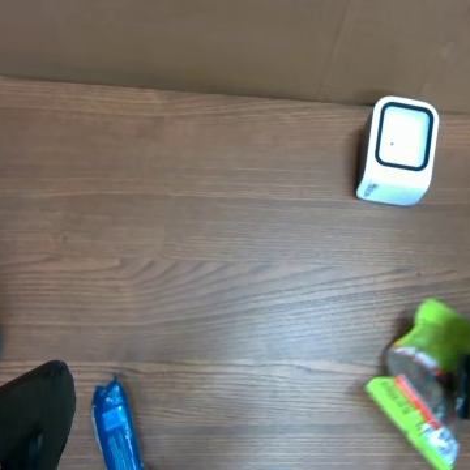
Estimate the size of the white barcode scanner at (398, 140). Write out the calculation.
Physical size ~ 13.8 cm
Opposite edges: (389, 202), (406, 98)
Size in the image = sqrt((406 - 389)**2 + (202 - 98)**2) = 105 px
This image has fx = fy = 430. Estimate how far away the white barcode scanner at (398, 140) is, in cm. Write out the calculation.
Distance from the camera = focal length * physical size / size in the image = 430 * 13.8 / 105 = 56.5 cm
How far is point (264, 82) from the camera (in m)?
0.612
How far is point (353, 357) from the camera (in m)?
0.527
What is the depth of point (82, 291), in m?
0.506
